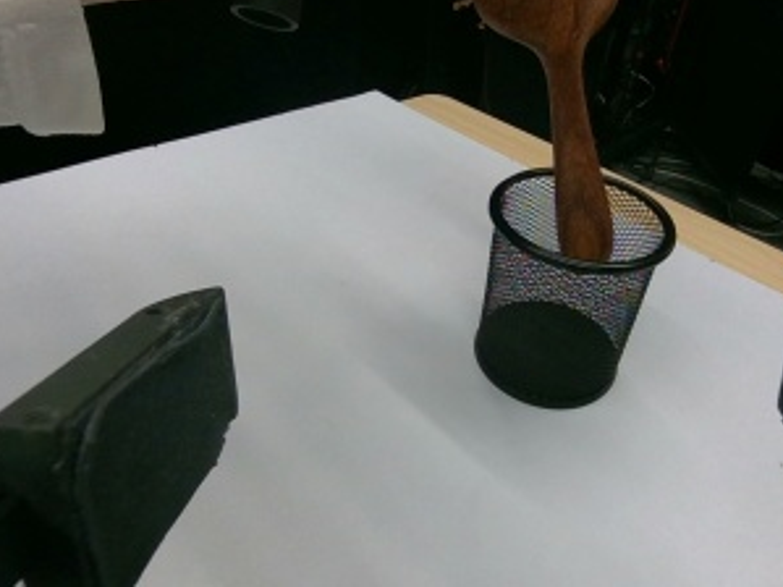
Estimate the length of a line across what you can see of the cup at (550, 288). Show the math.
True size ≈ 7.2 cm
Endpoints: (489, 282), (640, 299)
Size in the image = √((640 − 489)² + (299 − 282)²) = 152 px
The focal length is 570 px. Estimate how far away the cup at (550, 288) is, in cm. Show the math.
Distance = focal length × true size ÷ size in the image = 570 × 7.2 ÷ 152 = 27.0 cm
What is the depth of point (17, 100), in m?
0.157
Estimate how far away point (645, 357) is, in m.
0.337
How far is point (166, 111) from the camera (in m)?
0.888
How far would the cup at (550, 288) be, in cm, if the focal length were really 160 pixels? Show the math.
Distance = focal length × true size ÷ size in the image = 160 × 7.2 ÷ 152 = 7.6 cm
